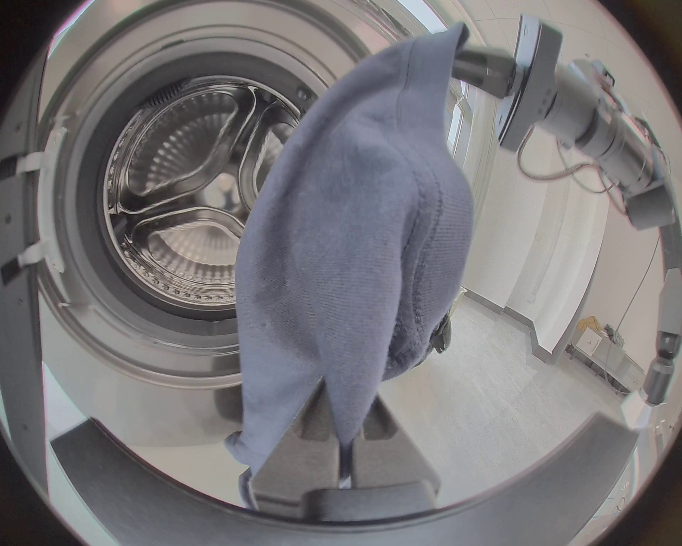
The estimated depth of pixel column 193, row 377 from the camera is 18.3 cm.
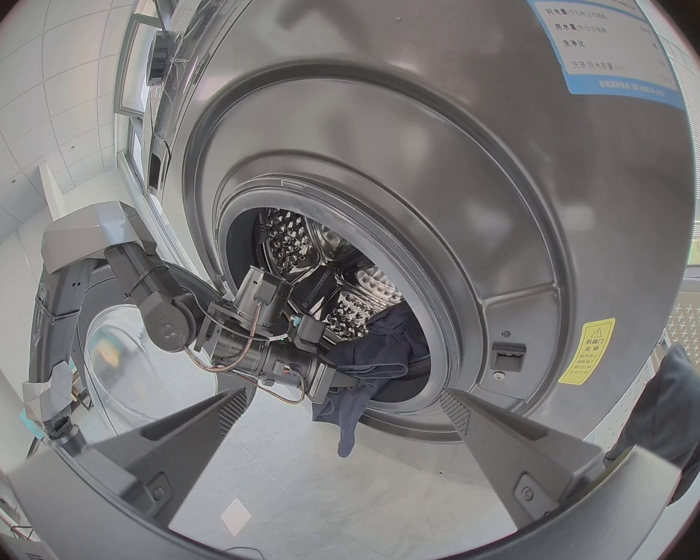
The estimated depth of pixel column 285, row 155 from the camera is 12.2 cm.
